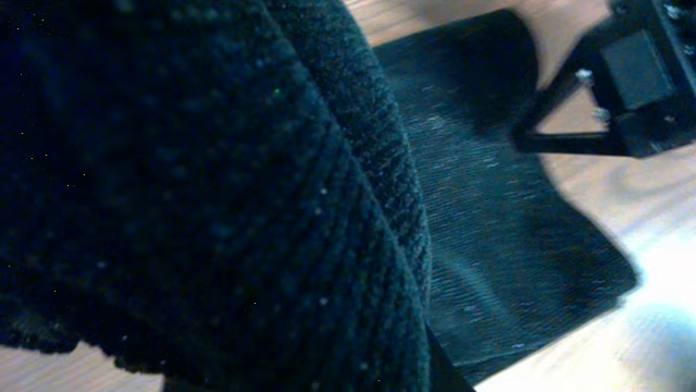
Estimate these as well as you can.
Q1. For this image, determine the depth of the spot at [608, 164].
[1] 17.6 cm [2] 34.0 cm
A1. [2] 34.0 cm

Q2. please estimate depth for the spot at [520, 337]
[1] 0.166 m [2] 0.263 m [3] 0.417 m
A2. [2] 0.263 m

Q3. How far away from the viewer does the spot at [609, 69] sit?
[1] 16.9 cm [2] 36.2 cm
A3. [1] 16.9 cm

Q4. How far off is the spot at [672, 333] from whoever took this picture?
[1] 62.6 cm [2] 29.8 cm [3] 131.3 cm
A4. [2] 29.8 cm

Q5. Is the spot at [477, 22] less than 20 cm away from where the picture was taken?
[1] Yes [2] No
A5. [2] No

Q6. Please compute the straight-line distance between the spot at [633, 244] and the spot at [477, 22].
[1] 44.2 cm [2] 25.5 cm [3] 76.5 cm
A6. [2] 25.5 cm

